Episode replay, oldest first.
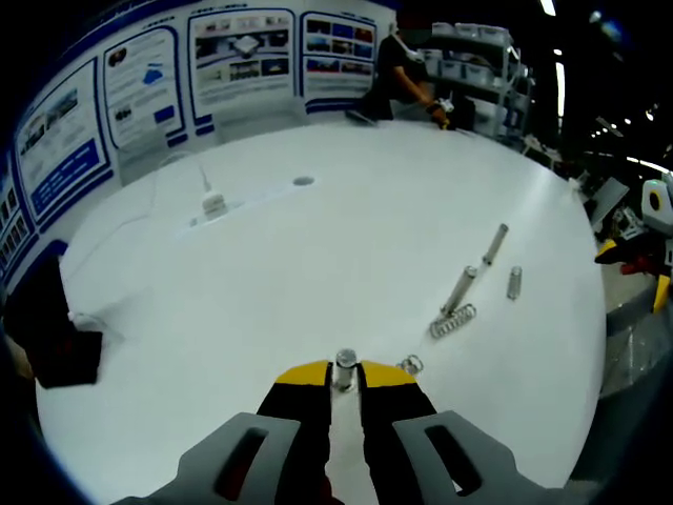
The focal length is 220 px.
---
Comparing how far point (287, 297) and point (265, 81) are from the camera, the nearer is point (287, 297).
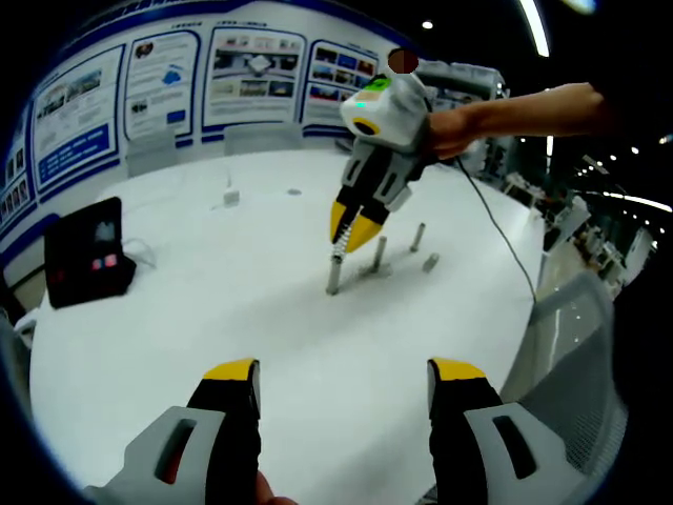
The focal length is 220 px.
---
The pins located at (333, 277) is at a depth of 28 cm.
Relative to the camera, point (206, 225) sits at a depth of 38 cm.
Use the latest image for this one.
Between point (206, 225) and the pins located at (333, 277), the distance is 29 cm.
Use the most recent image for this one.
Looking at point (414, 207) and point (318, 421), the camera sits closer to point (318, 421).
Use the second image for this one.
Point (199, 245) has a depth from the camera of 33 cm.
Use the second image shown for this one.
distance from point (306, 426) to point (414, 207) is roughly 60 cm
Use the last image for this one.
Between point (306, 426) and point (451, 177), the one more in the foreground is point (306, 426).
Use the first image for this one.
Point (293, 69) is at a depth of 148 cm.
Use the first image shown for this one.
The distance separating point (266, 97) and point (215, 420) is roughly 218 cm.
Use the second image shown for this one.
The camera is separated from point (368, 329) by 26 cm.
